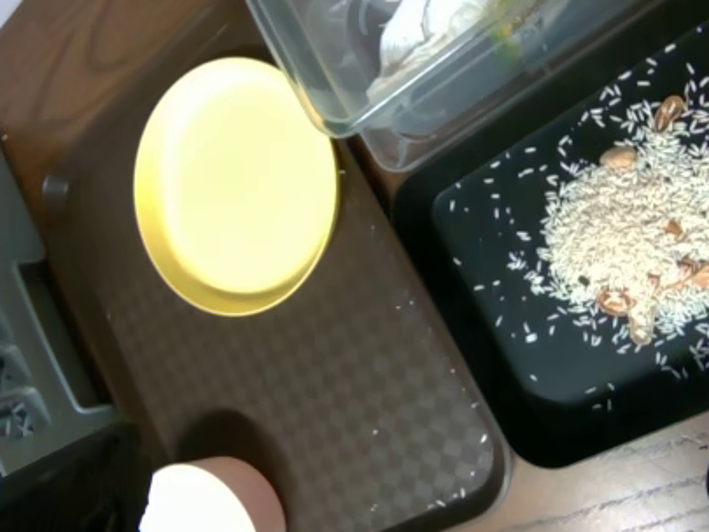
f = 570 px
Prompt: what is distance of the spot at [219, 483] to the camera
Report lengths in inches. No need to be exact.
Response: 16 in

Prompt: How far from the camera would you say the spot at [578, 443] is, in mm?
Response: 329 mm

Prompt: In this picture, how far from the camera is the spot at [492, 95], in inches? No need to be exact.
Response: 13 in

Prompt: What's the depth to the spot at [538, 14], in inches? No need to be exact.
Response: 11 in

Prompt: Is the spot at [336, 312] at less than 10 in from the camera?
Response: No

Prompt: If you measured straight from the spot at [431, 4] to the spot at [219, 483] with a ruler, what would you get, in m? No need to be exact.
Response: 0.34 m

